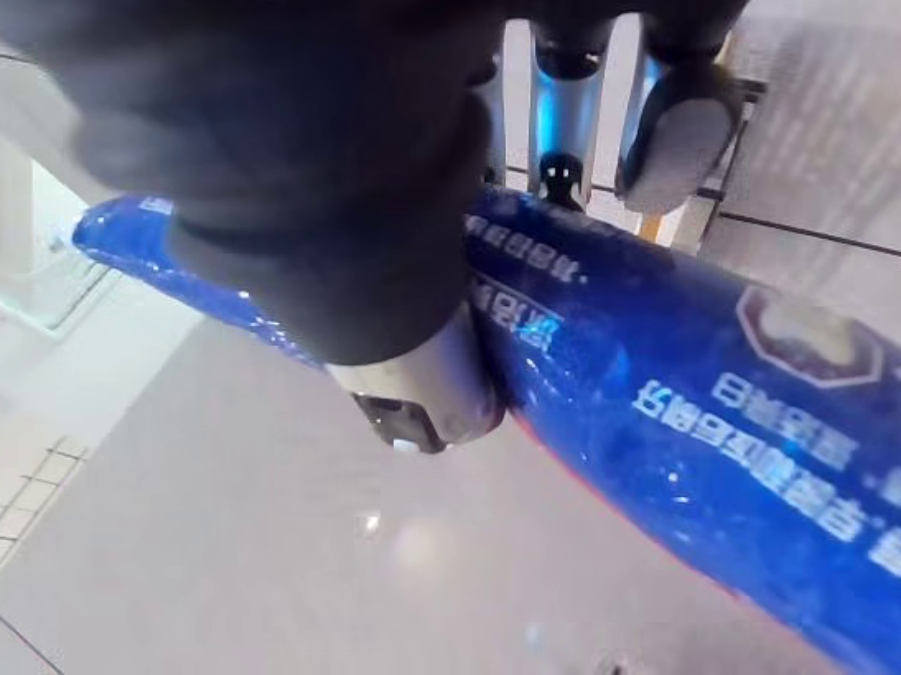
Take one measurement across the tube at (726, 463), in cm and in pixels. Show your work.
True span ≈ 4.7 cm
Edge pixels: (675, 552), (816, 310)
Span in pixels = sqrt((816 - 675)^2 + (552 - 310)^2) = 280 px
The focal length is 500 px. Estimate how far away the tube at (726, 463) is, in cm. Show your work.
Depth = focal length * true span / span in pixels = 500 * 4.7 / 280 = 8.4 cm
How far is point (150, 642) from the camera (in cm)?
86.6
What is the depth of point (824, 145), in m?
0.38
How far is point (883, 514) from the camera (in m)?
0.07
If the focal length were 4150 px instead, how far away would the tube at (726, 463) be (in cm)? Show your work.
Depth = focal length * true span / span in pixels = 4150 * 4.7 / 280 = 69.7 cm
